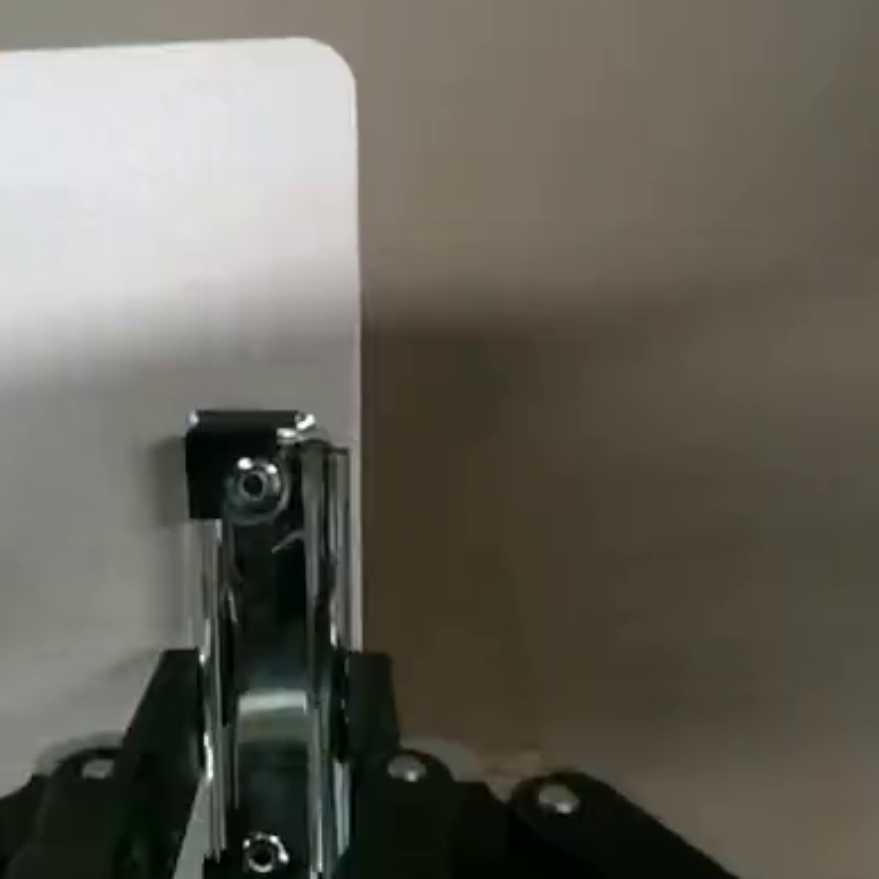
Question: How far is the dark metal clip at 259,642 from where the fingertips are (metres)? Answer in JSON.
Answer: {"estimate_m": 0.014}

